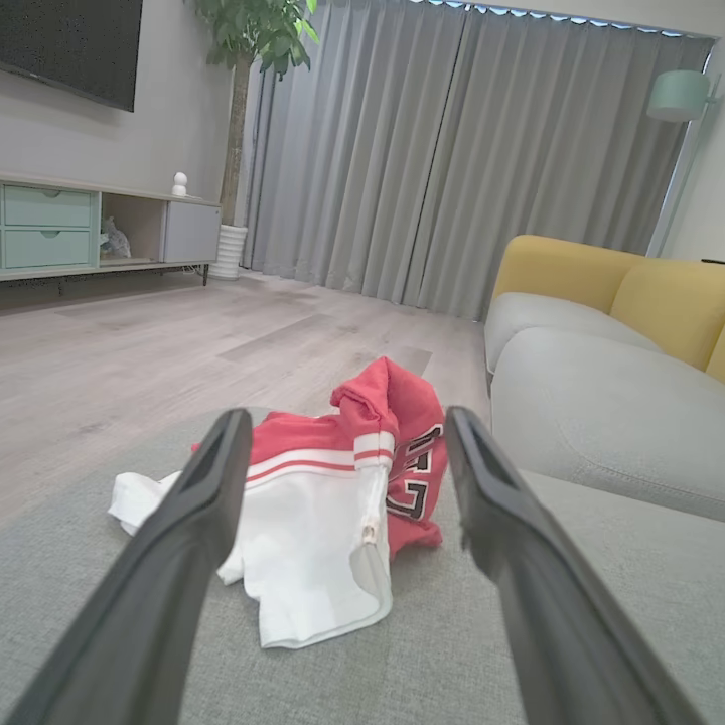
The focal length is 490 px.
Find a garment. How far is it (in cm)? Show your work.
Position in the image: (346, 469)
Edges: (292, 415), (389, 607)
Apparent span = √((389 - 292)² + (607 - 415)²) = 215 px
Actual span ≈ 12.9 cm
Depth = focal length · actual span / apparent span = 490 · 12.9 / 215 = 29.4 cm
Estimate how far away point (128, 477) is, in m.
0.33
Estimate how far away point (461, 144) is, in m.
3.37
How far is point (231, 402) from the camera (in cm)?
143.5
